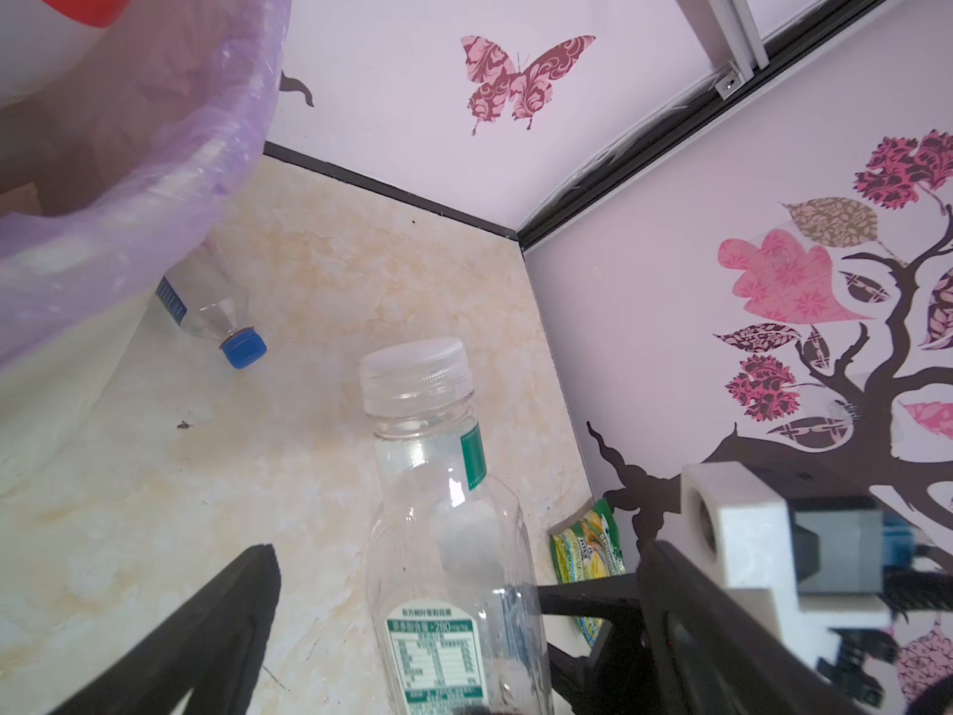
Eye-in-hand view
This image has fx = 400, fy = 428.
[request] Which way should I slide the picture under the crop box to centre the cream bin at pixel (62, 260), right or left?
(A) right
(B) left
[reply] (A)
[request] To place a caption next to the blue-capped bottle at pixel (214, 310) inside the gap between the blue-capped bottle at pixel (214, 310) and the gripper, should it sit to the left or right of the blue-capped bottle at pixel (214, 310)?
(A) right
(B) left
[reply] (A)
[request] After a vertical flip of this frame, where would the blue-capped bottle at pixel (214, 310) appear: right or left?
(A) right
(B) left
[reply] (B)
